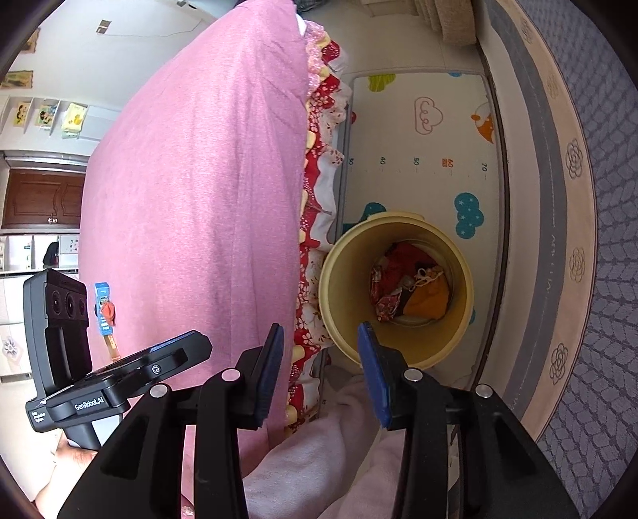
Q1. how much further back is the spot at pixel (438, 339) compared to the spot at pixel (270, 351)
1. 476 millimeters
2. 238 millimeters
3. 336 millimeters
A1. 3. 336 millimeters

Q2. Work out how far the spot at pixel (349, 426) is from the camera's viewpoint.
1. 474 millimeters
2. 263 millimeters
3. 81 millimeters
4. 146 millimeters
A2. 1. 474 millimeters

Q3. More than 200 millimeters between the camera and the spot at pixel (293, 372)?
1. Yes
2. No
A3. 1. Yes

Q4. What's the camera depth reading for the spot at pixel (309, 224)?
1. 356 millimeters
2. 516 millimeters
A4. 2. 516 millimeters

Q5. Depth of the spot at pixel (520, 194) from the viewer?
1. 195 millimeters
2. 376 millimeters
A5. 2. 376 millimeters

Q6. what depth is the spot at pixel (395, 438) at
1. 1418 millimeters
2. 348 millimeters
3. 702 millimeters
4. 2865 millimeters
A6. 2. 348 millimeters

Q7. How far off is the spot at pixel (270, 351) from the spot at pixel (395, 438)?
1. 401 millimeters
2. 221 millimeters
A7. 1. 401 millimeters

